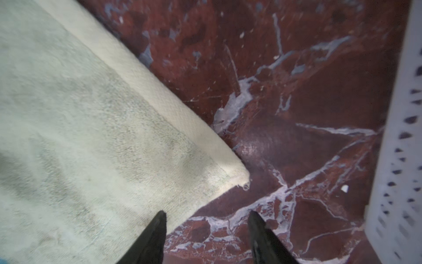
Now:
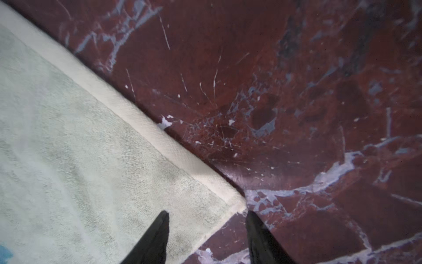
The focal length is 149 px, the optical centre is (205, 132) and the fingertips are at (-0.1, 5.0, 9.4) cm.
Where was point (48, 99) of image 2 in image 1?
out of view
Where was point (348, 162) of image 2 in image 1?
[245, 92]
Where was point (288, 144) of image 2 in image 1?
[173, 79]
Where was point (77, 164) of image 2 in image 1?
out of view
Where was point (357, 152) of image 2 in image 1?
[251, 78]
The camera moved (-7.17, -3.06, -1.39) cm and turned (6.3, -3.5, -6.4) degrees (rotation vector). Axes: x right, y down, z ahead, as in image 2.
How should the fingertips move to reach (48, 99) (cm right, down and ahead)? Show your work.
In image 1: out of view, so can't triangulate
Depth ~ 12.0 cm
Right of the camera = (x - centre x) * depth / focal length = (48 - 205) * 12.0 / 149 = -12.6 cm
Down from the camera = (y - centre y) * depth / focal length = (99 - 132) * 12.0 / 149 = -2.7 cm
From the fingertips = (right, down, depth) - fingertips = (-12.6, -2.7, 12.0) - (-0.1, 5.0, 9.4) = (-12.5, -7.7, 2.6) cm
Between the fingers? no
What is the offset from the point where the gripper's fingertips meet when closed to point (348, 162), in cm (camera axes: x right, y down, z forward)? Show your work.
In image 1: (245, 92)
Lens distortion: small
Corrected for the turn = (245, 92) rotated by (-6.3, 3.5, 6.4) degrees = (257, 114)
Disparity in x = 257 - 348 = -91 px
Pixels from centre = 257 - 205 = 52 px
Depth = (focal length * move right - pixels from centre * move ahead) / disparity = (149 * (-7.17) - 52 * (-1.39)) / (-91) = (-1068.33 - (-72.28)) / (-91) = -996.05 / (-91) = 10.9 cm
Right of the camera = (x - centre x) * depth / focal length = (348 - 205) * 10.9 / 149 = 10.5 cm
Down from the camera = (y - centre y) * depth / focal length = (162 - 132) * 10.9 / 149 = 2.2 cm
From the fingertips = (right, down, depth) - fingertips = (10.5, 2.2, 10.9) - (-0.1, 5.0, 9.4) = (10.6, -2.8, 1.5) cm
Between the fingers? no
